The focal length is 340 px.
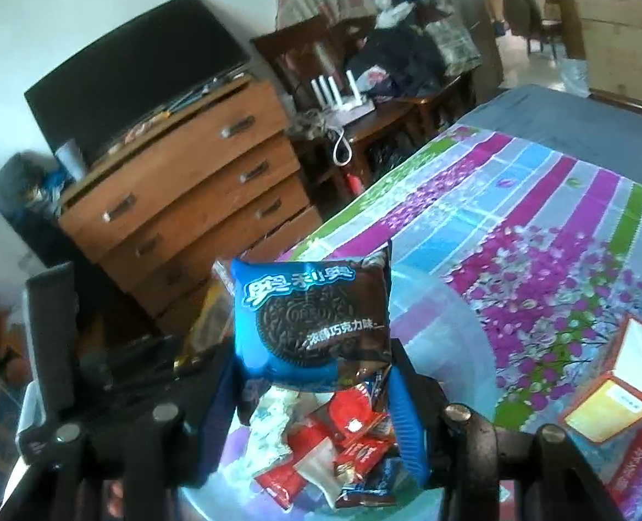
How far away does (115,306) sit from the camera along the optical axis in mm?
1029

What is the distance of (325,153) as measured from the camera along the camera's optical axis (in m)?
1.484

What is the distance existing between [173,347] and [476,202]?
597 mm

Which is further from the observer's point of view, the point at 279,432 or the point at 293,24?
the point at 293,24

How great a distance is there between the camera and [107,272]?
0.952m

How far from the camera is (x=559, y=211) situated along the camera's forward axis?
1.717 feet

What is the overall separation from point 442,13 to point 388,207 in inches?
66.62

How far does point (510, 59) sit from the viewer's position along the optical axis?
112.75 inches

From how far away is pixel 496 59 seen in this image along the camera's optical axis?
2.298m

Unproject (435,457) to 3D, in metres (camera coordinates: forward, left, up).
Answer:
(0.066, -0.027, -0.046)

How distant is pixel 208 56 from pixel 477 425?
143.4 cm

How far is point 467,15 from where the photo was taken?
1.603 m

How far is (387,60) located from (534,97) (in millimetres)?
838

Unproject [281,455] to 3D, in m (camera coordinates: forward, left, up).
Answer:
(0.327, 0.042, -0.217)

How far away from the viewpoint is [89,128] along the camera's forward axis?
37.45 inches

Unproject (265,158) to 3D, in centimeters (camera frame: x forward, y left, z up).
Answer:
(113.4, 19.3, 35.7)

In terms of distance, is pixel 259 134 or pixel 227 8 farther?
pixel 227 8

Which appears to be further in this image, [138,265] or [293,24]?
[293,24]

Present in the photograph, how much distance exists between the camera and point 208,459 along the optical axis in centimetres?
6.9

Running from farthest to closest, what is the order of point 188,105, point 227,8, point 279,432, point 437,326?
1. point 227,8
2. point 188,105
3. point 437,326
4. point 279,432

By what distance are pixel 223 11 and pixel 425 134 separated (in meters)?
1.157

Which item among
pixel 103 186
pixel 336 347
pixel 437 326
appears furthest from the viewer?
pixel 103 186

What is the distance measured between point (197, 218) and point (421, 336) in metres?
0.886
